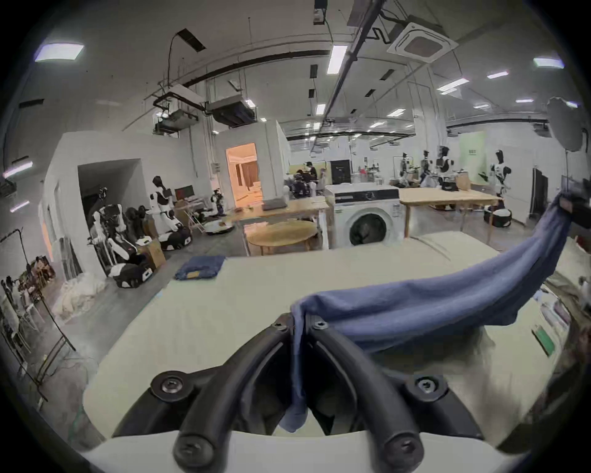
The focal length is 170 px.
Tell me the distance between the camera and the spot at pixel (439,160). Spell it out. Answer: three hundred one centimetres
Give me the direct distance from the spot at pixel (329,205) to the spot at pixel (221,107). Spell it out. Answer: four hundred seventy-eight centimetres
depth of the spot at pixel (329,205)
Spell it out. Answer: one hundred forty-four centimetres
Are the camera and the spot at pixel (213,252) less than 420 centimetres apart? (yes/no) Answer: yes
